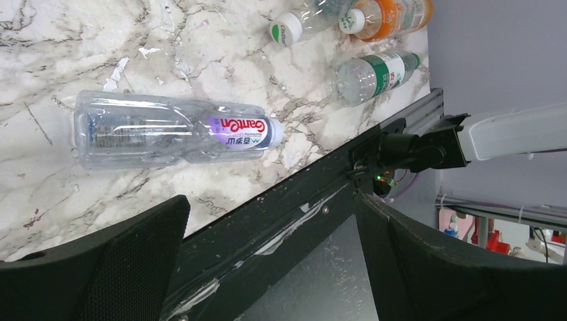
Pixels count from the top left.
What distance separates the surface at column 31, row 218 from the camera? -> 20.9 centimetres
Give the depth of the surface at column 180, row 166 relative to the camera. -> 28.3 centimetres
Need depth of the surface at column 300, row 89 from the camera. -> 38.7 centimetres
